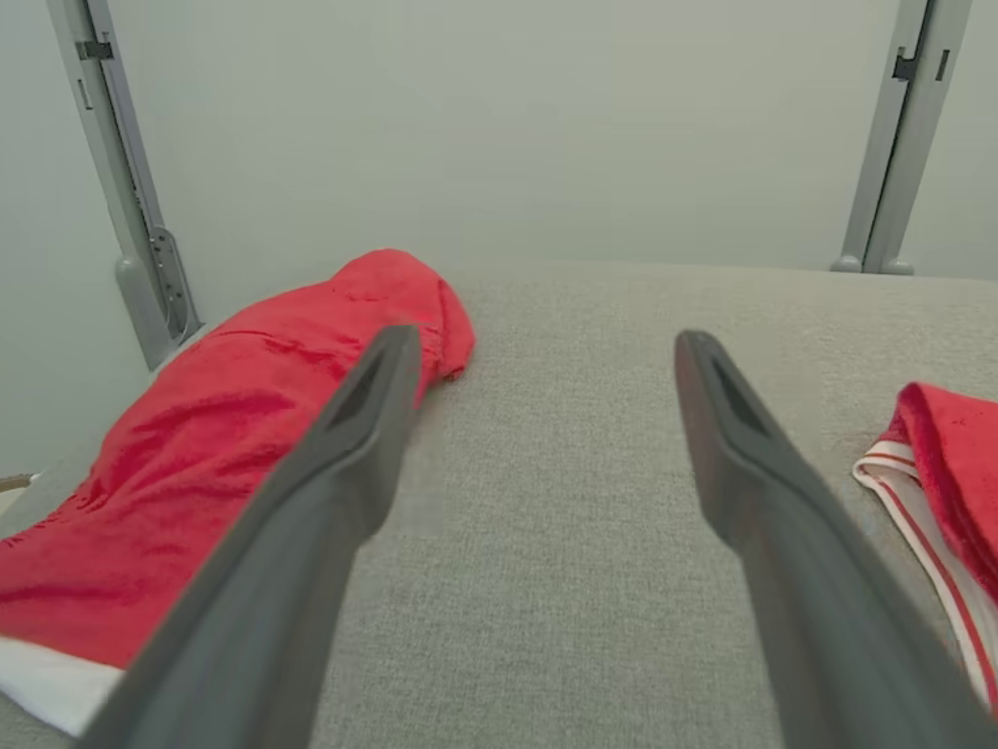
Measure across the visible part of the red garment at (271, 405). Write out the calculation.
Actual span ≈ 25.3 cm
Edge pixels: (10, 635), (428, 268)
Span in the image = √((428 − 10)² + (635 − 268)²) = 556 px
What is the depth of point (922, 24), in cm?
72.8
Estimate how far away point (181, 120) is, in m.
0.852
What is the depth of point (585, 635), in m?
0.230
